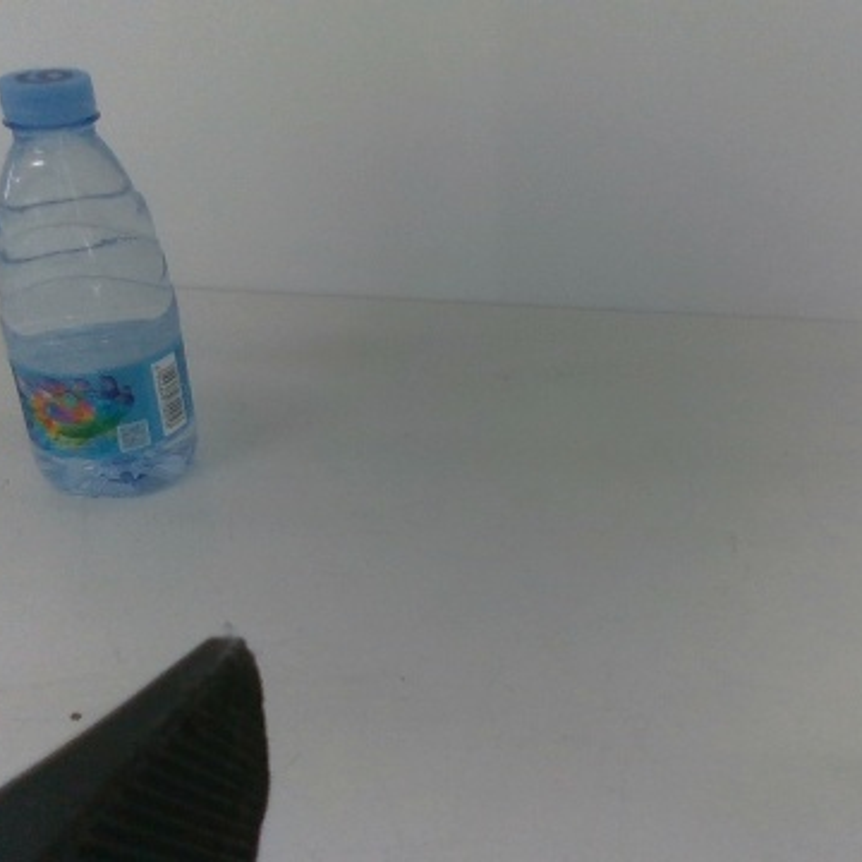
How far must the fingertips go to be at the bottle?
343 mm

